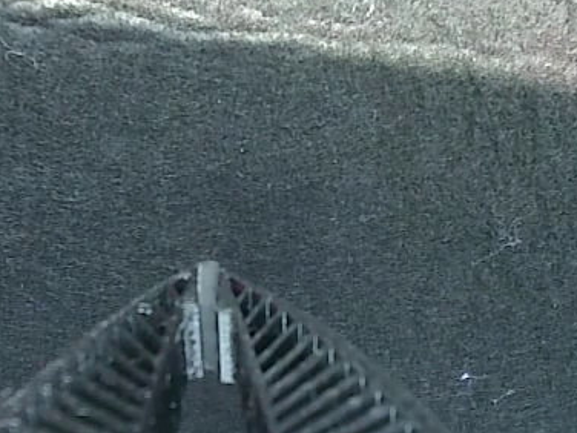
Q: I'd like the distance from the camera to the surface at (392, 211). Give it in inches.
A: 8.9 in
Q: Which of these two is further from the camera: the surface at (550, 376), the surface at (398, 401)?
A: the surface at (550, 376)
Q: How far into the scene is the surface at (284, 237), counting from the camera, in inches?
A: 9.0 in
